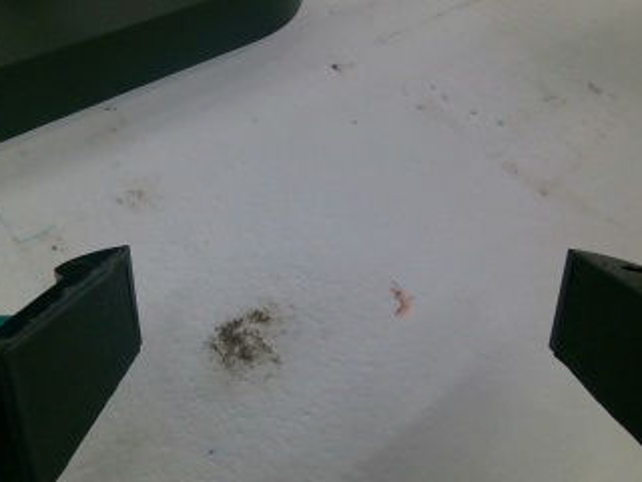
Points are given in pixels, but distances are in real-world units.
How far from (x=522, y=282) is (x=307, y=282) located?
8.1 centimetres

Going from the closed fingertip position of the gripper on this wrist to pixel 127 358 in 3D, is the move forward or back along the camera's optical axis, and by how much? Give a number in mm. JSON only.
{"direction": "back", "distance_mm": 26}

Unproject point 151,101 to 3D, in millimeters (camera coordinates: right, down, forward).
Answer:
(-79, -65, 196)

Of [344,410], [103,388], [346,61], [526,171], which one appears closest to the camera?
[103,388]

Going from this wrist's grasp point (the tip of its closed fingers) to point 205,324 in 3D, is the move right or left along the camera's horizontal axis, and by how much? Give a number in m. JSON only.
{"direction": "left", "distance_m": 0.042}

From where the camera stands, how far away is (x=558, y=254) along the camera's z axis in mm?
176

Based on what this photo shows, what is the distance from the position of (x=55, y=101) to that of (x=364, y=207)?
0.14 metres

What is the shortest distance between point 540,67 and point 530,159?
8.5 cm

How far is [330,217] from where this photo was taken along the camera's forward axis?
17.1cm

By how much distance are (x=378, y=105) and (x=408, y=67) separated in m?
0.04

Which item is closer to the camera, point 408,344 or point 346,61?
point 408,344

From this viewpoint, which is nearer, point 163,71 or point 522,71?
point 163,71

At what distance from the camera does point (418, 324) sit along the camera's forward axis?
14.9 centimetres

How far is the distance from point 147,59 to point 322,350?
15.3 centimetres

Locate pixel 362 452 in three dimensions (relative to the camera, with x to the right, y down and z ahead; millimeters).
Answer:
(12, 60, 124)

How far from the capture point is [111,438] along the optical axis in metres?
0.12

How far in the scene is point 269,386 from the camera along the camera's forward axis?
0.13 meters

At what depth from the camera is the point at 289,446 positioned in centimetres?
12.2

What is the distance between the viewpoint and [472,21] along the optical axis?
279mm

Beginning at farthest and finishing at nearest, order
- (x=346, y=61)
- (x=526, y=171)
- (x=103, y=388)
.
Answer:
(x=346, y=61) → (x=526, y=171) → (x=103, y=388)

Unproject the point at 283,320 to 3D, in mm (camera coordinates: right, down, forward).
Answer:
(-12, 26, 143)

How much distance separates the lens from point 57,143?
0.17 m

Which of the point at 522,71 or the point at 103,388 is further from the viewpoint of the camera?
the point at 522,71

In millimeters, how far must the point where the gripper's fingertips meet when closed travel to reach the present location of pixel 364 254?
51

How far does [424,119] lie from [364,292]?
0.10 m

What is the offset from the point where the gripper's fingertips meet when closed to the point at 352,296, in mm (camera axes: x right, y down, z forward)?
(6, 13, 39)

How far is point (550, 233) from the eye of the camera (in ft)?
0.60
